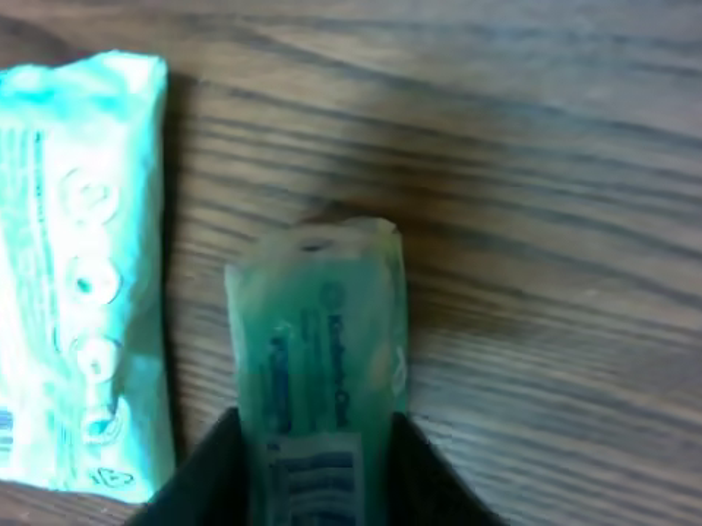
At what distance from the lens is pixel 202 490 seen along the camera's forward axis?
0.06m

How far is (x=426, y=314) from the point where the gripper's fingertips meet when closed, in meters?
0.04

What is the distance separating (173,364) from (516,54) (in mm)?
121

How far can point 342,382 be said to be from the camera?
7.2 centimetres

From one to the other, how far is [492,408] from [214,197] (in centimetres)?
9.0

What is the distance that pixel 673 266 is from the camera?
10.8cm

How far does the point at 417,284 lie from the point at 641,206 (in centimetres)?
5.2

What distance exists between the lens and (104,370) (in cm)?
11.1

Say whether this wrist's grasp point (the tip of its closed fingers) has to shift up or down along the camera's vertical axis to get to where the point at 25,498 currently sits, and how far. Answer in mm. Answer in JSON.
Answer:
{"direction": "down", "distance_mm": 48}

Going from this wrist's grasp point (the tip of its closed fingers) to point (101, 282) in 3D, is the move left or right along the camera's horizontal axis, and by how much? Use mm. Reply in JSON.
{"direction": "left", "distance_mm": 53}

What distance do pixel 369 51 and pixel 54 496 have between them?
17.3 cm

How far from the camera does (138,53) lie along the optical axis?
0.12 meters

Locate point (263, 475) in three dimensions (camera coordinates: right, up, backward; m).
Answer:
(-0.014, -0.033, -0.073)

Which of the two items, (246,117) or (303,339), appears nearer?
(303,339)

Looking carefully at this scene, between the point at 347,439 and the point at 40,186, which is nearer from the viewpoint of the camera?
the point at 347,439

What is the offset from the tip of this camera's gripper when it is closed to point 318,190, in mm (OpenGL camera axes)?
(-4, 53, -24)

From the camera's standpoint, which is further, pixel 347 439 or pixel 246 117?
pixel 246 117

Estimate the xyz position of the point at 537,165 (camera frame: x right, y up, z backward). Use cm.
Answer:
(4.2, 2.2, -10.9)

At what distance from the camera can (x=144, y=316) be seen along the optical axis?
0.12 m

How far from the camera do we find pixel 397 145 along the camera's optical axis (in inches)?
4.45

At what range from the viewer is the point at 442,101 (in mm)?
109

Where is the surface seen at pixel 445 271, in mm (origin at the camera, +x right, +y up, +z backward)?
(23, -2, -117)

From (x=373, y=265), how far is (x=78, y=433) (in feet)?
0.32

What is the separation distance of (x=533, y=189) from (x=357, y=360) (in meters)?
0.06

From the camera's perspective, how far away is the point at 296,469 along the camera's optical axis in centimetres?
7.2
